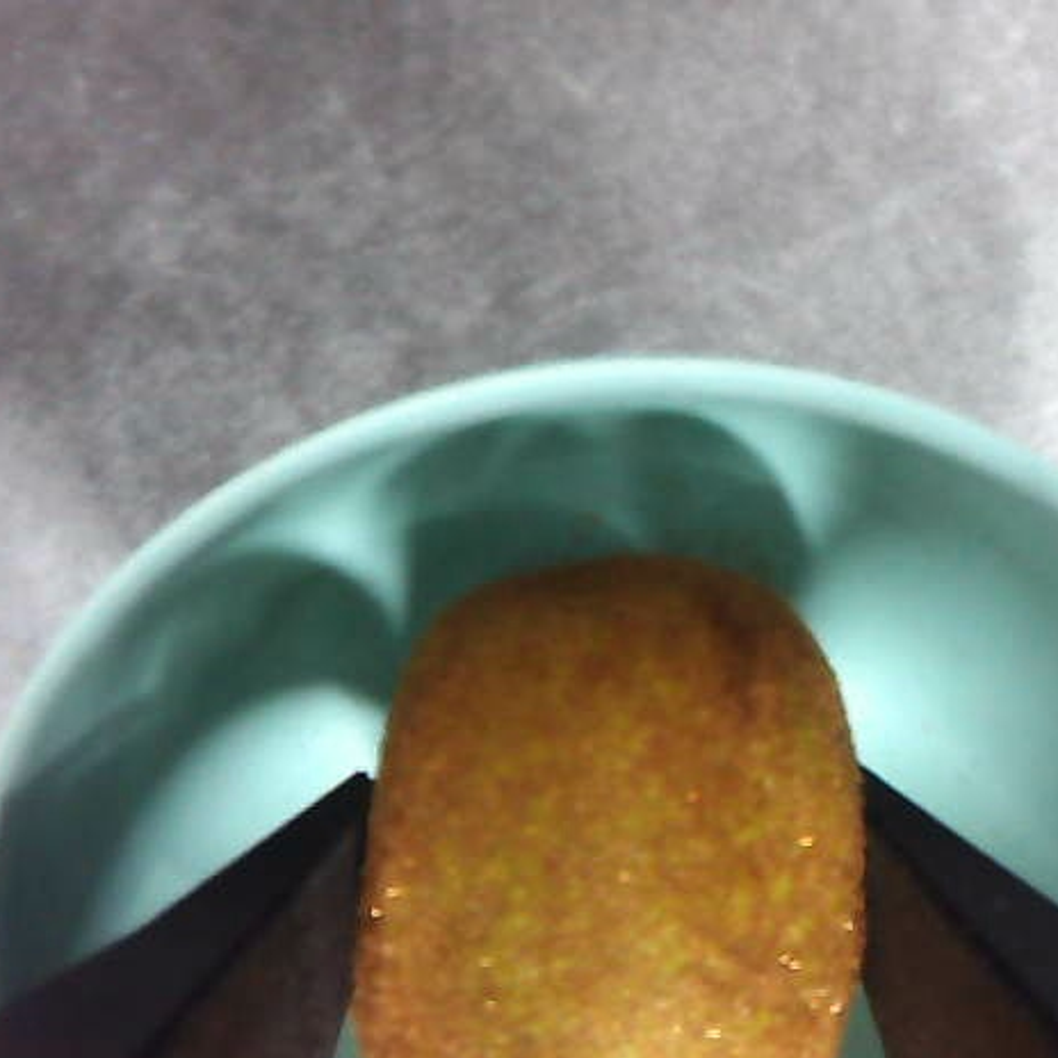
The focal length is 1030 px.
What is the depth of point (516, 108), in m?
0.13
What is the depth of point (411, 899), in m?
0.09
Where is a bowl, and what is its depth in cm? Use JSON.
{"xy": [1040, 682], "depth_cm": 11.5}
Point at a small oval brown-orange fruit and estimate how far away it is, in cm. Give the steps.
Pixel: (609, 890)
Edges: (370, 825), (860, 825)
Size in the image = 860 − 370 = 490 px
Real size ≈ 4.6 cm
Distance from the camera = focal length × real size ÷ size in the image = 1030 × 4.6 ÷ 490 = 9.7 cm
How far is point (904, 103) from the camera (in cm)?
12.8
